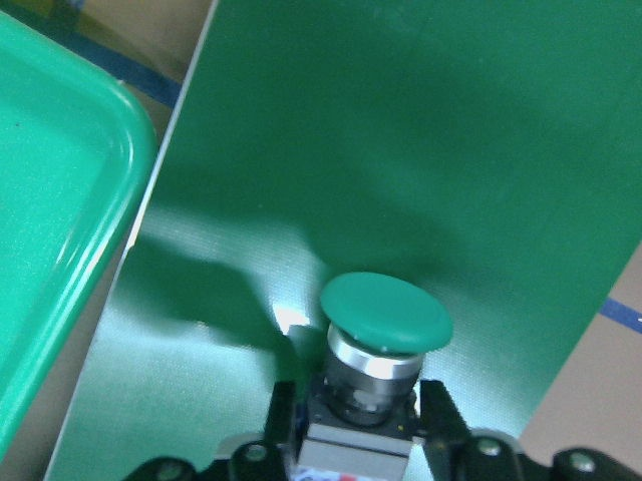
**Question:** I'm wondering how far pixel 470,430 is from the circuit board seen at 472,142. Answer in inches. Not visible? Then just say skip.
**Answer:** skip

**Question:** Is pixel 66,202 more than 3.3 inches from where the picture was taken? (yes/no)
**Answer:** yes

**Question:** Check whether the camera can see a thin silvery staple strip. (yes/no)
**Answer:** no

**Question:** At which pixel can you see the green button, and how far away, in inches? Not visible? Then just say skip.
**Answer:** 386,311, 5.1 inches

